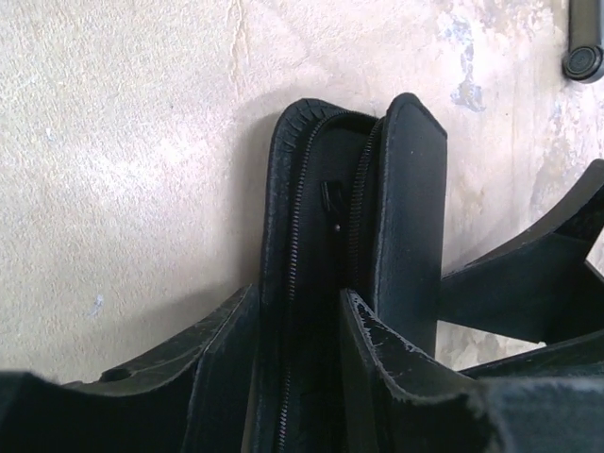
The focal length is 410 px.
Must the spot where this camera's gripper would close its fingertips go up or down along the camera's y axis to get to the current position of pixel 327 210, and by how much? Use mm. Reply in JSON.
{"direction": "up", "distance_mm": 32}

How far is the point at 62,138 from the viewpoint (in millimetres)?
136

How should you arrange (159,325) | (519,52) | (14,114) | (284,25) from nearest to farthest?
(14,114), (159,325), (284,25), (519,52)

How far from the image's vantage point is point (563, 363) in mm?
130

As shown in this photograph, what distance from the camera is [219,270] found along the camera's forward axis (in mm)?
165

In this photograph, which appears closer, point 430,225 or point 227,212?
point 227,212

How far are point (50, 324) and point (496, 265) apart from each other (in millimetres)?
191

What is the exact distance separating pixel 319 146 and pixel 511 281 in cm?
12.0

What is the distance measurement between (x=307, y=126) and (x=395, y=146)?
0.04 metres

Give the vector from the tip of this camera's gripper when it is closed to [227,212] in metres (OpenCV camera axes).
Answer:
(-0.029, -0.031, 0.018)

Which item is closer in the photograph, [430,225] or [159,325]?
[159,325]

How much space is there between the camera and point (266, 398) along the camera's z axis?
6.35 inches

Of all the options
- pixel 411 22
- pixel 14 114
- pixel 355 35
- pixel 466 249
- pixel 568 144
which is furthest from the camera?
pixel 568 144

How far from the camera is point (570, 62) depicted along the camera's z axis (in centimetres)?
30.6

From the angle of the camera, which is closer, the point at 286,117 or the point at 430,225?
the point at 286,117

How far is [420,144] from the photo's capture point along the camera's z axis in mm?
189

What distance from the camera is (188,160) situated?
0.16 metres

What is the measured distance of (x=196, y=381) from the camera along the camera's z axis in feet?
0.24

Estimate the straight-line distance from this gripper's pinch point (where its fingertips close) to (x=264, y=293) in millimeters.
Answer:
19

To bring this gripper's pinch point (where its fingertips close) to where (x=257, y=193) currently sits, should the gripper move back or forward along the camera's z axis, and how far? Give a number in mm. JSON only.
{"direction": "forward", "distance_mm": 25}

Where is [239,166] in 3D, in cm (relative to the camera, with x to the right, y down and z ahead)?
(-2.6, -2.5, 16.9)

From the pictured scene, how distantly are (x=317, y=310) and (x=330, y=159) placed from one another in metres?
0.06

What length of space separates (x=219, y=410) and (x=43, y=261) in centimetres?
8.4

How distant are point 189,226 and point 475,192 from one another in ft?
0.60

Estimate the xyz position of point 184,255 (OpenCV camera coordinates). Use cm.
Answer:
(-4.5, 1.1, 15.7)

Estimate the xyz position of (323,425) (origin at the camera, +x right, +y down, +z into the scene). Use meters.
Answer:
(0.009, 0.085, 0.173)

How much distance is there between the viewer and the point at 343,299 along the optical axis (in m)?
0.13
